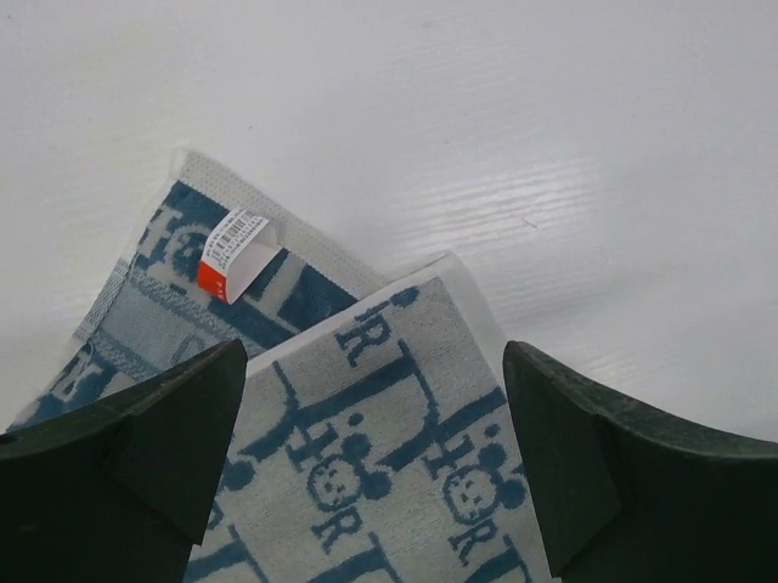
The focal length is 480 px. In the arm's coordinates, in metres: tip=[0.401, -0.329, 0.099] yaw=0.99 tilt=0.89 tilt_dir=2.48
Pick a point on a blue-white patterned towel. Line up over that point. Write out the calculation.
Blue-white patterned towel: at (373, 468)
Going straight down, the gripper lands at: (365, 333)
Error right in the image ≈ 0.003 m
Error up in the image ≈ -0.065 m
Image right, in the arm's axes = (cos(yaw), sin(yaw)) = (cos(0.99), sin(0.99)) = (0.549, 0.836)
Image up, in the arm's axes = (-sin(yaw), cos(yaw)) = (-0.836, 0.549)
Move = error right × image right + error up × image up = 0.003 × (0.549, 0.836) + (-0.065) × (-0.836, 0.549) = (0.056, -0.033) m
Goal = tip + move = (0.401, -0.329) + (0.056, -0.033) = (0.457, -0.362) m
Length of the move = √(0.056² + (-0.033)²) = 0.065 m
Lined up already (within 0.02 m)? 0.065 ≥ 0.02, so no
